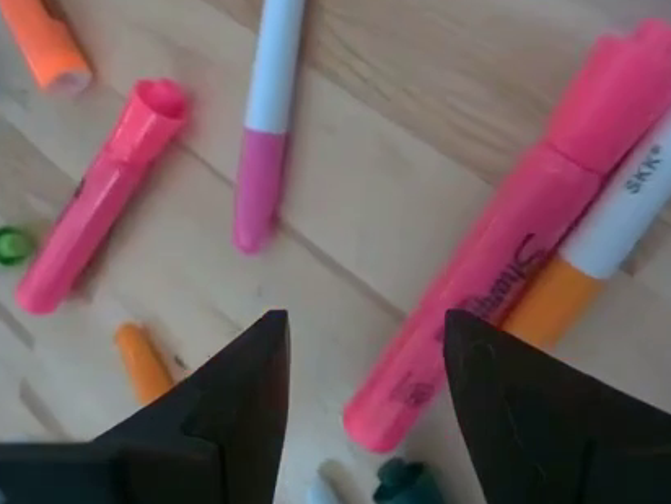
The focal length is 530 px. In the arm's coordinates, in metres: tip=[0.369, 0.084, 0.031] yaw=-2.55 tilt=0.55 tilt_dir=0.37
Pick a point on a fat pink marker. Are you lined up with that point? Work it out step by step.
Fat pink marker: pixel (510, 250)
Spot straight below the gripper: (434, 273)
Error right in the picture ≈ 0.021 m
Error up in the picture ≈ 0.012 m
Picture right, in the arm's axes = (cos(yaw), sin(yaw)) = (cos(-2.55), sin(-2.55)) = (-0.830, -0.558)
Picture up, in the arm's axes = (-sin(yaw), cos(yaw)) = (0.558, -0.830)
Move = error right * picture right + error up * picture up = 0.021 * (-0.830, -0.558) + 0.012 * (0.558, -0.830) = (-0.011, -0.022) m
Target = tip + move = (0.369, 0.084) + (-0.011, -0.022) = (0.358, 0.062) m
Distance to move = sqrt((-0.011)^2 + (-0.022)^2) = 0.025 m
Lined up (within 0.02 m)? 0.025 >= 0.02, so no
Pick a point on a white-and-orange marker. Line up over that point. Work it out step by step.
White-and-orange marker: pixel (640, 185)
Spot straight below the gripper: (434, 273)
Error right in the picture ≈ 0.046 m
Error up in the picture ≈ 0.028 m
Picture right, in the arm's axes = (cos(yaw), sin(yaw)) = (cos(-2.55), sin(-2.55)) = (-0.830, -0.558)
Picture up, in the arm's axes = (-sin(yaw), cos(yaw)) = (0.558, -0.830)
Move = error right * picture right + error up * picture up = 0.046 * (-0.830, -0.558) + 0.028 * (0.558, -0.830) = (-0.023, -0.049) m
Target = tip + move = (0.369, 0.084) + (-0.023, -0.049) = (0.346, 0.035) m
Distance to move = sqrt((-0.023)^2 + (-0.049)^2) = 0.054 m
Lined up before the move (within 0.02 m)? 0.054 >= 0.02, so no
